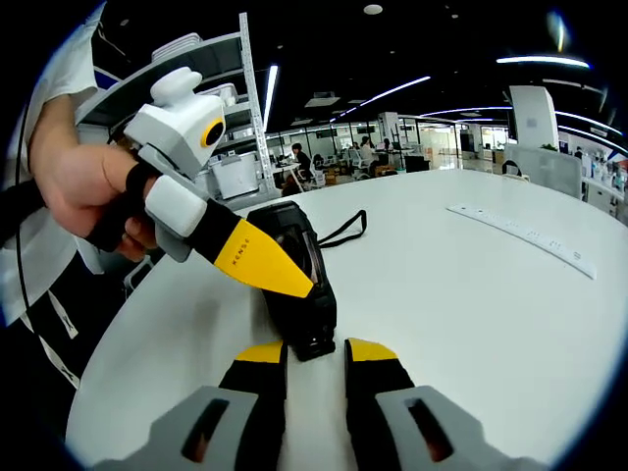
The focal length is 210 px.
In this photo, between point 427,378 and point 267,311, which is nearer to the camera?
point 427,378

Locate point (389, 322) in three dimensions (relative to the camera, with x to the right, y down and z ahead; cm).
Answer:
(5.1, 5.7, 13.5)

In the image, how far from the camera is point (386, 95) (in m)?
4.24

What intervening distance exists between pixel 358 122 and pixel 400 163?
2.00m

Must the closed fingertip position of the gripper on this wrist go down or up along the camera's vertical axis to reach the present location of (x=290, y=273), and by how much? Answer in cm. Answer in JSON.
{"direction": "up", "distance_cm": 4.8}

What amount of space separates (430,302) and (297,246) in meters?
0.11

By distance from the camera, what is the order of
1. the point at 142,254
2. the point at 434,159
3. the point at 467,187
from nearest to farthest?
the point at 142,254 → the point at 467,187 → the point at 434,159

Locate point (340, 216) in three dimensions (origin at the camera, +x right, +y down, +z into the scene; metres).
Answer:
(0.040, -0.047, 0.374)

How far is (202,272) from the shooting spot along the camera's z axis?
0.27 metres

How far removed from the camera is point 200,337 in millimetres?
147

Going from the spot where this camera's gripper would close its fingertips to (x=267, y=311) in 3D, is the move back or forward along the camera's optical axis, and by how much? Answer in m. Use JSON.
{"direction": "forward", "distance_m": 0.046}

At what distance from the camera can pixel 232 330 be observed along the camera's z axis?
0.15 metres

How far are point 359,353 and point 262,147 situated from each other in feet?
3.68

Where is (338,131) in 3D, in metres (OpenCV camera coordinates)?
(0.568, -3.142, 5.293)

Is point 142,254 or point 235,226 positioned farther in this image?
point 142,254

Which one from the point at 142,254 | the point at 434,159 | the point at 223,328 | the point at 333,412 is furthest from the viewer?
the point at 434,159

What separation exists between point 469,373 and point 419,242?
0.17m

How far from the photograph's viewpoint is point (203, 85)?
3.965 feet

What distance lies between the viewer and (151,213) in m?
0.07

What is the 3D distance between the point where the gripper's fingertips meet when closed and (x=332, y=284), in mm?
72

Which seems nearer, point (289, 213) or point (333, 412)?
point (333, 412)

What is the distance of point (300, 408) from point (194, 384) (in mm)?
79

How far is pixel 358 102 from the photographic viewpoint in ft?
15.22

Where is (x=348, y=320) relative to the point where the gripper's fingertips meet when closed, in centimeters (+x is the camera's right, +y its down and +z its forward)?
(1.9, -0.4, 2.0)

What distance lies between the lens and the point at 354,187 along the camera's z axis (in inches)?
23.75

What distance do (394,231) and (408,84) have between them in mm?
5105

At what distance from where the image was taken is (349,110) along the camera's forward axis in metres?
5.09
